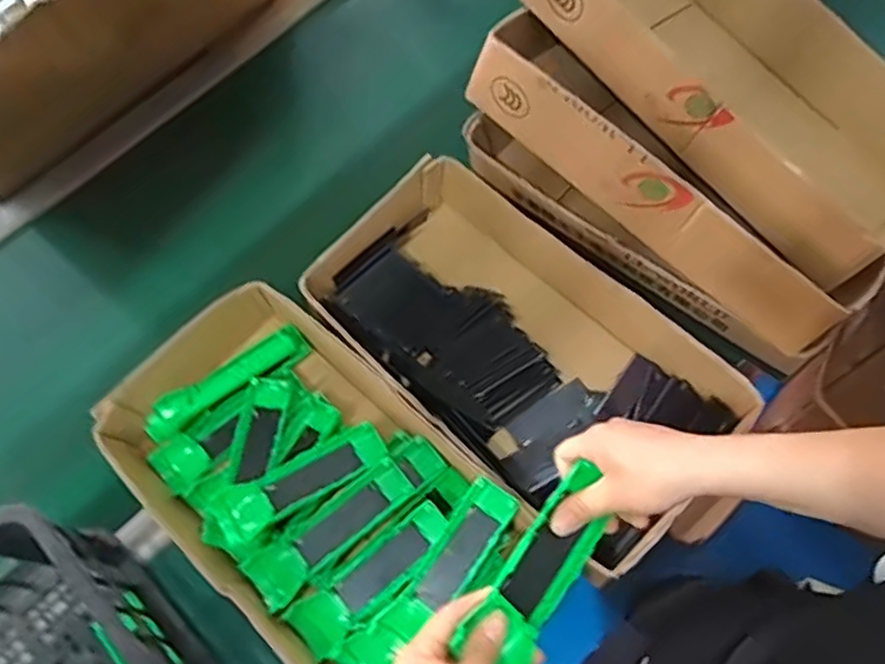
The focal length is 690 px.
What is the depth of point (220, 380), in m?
0.69
